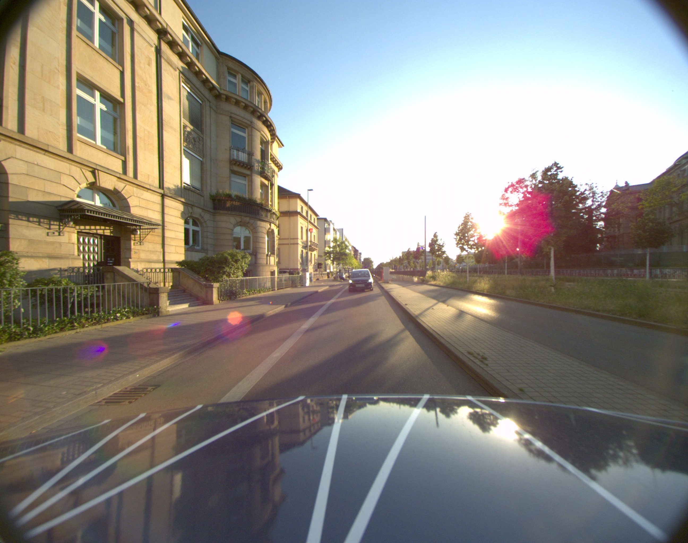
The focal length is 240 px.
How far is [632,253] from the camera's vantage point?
3511cm

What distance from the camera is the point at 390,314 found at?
29.3ft

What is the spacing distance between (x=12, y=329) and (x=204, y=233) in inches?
429

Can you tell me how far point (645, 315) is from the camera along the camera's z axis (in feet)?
20.1

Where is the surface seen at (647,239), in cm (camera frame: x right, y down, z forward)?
(2444, -284, 1953)

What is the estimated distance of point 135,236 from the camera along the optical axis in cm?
1071

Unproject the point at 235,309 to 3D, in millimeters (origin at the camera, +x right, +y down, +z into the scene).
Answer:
(-4659, 1480, 10206)

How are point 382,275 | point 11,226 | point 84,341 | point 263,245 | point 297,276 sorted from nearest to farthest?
1. point 84,341
2. point 11,226
3. point 263,245
4. point 297,276
5. point 382,275

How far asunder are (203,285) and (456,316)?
10065 millimetres

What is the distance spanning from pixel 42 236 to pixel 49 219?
609mm

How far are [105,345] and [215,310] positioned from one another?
4.58m

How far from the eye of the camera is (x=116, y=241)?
1033cm

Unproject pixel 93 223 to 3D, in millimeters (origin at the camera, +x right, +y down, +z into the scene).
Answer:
(-9764, -1948, 9357)

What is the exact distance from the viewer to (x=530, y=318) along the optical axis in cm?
753

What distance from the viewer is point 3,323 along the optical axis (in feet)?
17.4

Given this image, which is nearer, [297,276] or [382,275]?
[297,276]

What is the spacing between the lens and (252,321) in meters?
8.04

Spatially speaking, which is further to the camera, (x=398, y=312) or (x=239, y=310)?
(x=239, y=310)

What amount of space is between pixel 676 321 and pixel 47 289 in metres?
15.7

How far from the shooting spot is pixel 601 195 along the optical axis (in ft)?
141

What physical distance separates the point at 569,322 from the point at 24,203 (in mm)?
16494

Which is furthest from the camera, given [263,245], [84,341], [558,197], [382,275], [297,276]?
[382,275]

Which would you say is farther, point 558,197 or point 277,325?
point 558,197
